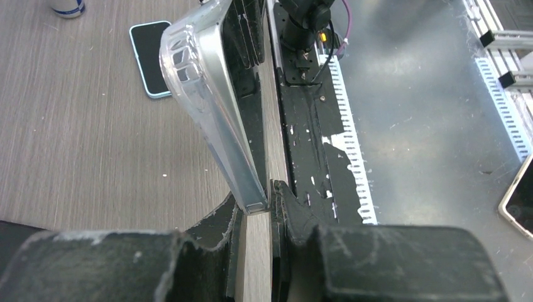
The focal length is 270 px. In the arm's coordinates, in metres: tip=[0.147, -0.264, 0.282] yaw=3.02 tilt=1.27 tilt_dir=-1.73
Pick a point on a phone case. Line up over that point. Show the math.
Phone case: at (208, 94)
Going straight down, the gripper lands at: (238, 234)
Offset right in the picture ≈ -0.024 m
Offset up in the picture ≈ 0.003 m
Picture right, in the arm's axes = (cos(yaw), sin(yaw)) = (cos(3.02), sin(3.02)) = (-0.993, 0.121)
Picture up, in the arm's axes = (-sin(yaw), cos(yaw)) = (-0.121, -0.993)
Move = offset right · picture right + offset up · picture up = -0.024 · (-0.993, 0.121) + 0.003 · (-0.121, -0.993) = (0.023, -0.006) m
Target = tip + move = (0.147, -0.264) + (0.023, -0.006) = (0.170, -0.270) m
Length of the move = √(0.023² + (-0.006)²) = 0.024 m
Lined up to begin with (within 0.02 m)? 0.024 ≥ 0.02, so no
